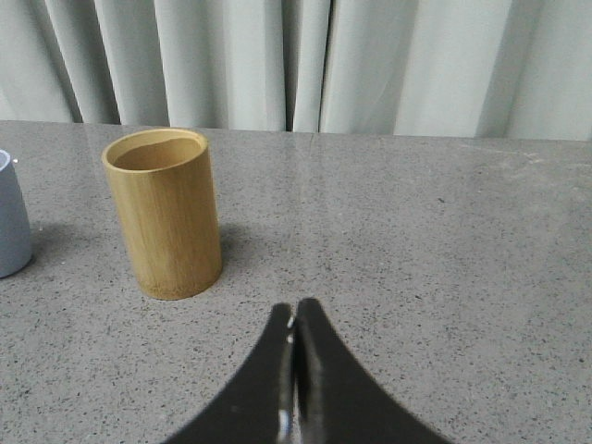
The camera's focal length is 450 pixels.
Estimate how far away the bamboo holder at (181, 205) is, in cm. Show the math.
Actual span ≈ 14.7 cm
Edge pixels: (152, 129), (173, 299)
Span in pixels = √((173 - 152)² + (299 - 129)²) = 171 px
Distance from the camera = focal length × actual span / span in pixels = 450 × 14.7 / 171 = 38.7 cm
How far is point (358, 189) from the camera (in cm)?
56.1
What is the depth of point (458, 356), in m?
0.346
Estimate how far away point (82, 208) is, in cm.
52.8
